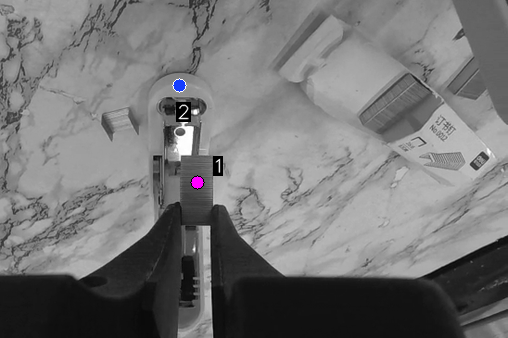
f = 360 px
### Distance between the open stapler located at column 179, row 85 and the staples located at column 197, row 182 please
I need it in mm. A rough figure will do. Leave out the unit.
38

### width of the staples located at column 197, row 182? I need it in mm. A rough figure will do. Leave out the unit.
12

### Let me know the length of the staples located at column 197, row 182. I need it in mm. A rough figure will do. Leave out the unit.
27

